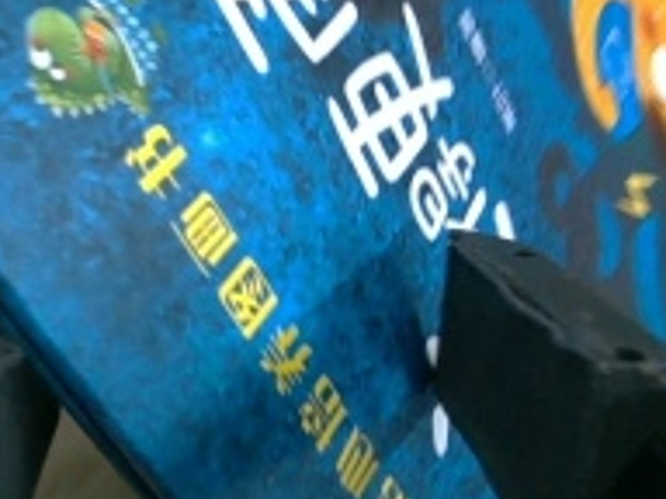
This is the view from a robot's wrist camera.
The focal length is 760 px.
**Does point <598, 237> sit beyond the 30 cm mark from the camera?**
no

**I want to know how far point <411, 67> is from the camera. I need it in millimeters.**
110 mm

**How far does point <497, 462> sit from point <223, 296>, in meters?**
0.04 m

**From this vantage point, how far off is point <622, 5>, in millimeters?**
191 mm

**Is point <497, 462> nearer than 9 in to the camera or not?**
yes

